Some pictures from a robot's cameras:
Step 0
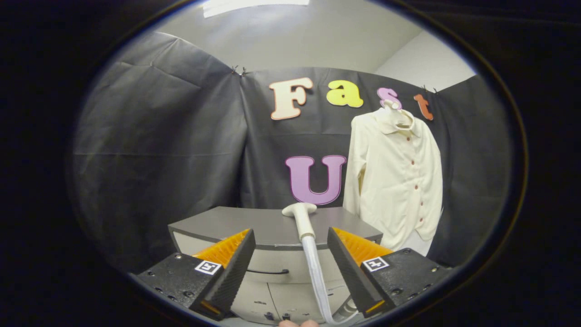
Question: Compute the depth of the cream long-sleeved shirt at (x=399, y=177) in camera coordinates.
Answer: 40.1 cm.

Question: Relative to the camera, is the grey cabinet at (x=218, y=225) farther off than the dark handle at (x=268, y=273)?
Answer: Yes.

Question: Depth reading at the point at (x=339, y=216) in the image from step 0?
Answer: 41.2 cm.

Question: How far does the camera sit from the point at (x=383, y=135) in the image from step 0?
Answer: 42.9 cm.

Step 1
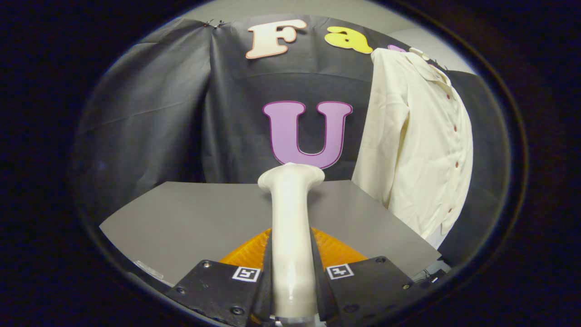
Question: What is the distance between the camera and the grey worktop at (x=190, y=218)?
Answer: 16.3 cm.

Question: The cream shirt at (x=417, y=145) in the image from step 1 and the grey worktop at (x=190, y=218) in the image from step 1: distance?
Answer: 37.9 cm.

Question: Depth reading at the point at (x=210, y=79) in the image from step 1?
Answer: 39.4 cm.

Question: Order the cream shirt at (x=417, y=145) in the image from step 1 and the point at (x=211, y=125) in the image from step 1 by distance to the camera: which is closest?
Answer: The cream shirt at (x=417, y=145) in the image from step 1.

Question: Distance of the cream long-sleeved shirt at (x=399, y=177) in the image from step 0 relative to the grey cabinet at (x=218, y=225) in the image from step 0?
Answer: 56.7 cm.

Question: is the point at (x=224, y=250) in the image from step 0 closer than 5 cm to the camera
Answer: No.

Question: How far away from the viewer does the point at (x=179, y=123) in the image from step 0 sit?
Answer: 43.7 cm.

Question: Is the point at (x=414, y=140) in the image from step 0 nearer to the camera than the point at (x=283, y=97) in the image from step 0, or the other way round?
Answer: The point at (x=414, y=140) in the image from step 0.

